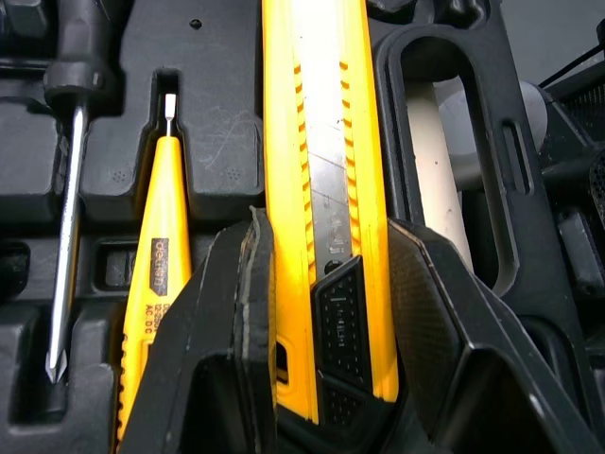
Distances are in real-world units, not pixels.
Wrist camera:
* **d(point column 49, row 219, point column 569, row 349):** 0.152 metres.
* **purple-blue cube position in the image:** Not found.
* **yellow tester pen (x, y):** column 152, row 266
